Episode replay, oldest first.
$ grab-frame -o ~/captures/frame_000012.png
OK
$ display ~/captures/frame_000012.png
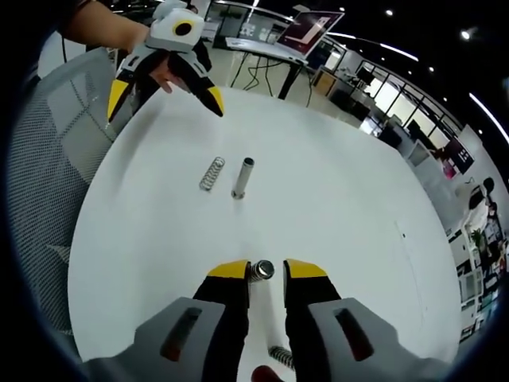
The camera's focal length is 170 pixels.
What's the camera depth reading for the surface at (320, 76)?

381.7 cm

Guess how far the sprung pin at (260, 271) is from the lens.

10.7 cm

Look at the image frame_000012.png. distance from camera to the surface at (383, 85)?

351.1 cm

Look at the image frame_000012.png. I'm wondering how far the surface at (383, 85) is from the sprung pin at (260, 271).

612.9 cm

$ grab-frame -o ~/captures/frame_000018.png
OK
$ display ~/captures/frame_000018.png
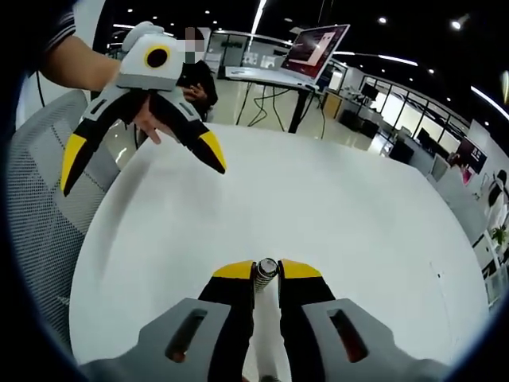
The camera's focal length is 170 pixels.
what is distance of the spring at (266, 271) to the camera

11.2 cm

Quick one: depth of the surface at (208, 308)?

5.2 cm

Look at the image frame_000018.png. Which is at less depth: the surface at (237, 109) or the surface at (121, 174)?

The surface at (121, 174)

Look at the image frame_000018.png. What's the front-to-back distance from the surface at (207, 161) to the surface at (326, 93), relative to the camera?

387.3 cm

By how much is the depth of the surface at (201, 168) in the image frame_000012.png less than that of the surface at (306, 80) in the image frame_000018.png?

19.8 cm

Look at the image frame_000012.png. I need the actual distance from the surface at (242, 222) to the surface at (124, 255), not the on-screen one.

13.8 cm

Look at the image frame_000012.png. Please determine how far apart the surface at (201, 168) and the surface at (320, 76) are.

511.0 cm

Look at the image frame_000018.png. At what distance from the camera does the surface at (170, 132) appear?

19.5 cm

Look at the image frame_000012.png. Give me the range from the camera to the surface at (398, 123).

318.8 cm

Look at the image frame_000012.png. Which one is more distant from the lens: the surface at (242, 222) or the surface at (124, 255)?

The surface at (242, 222)

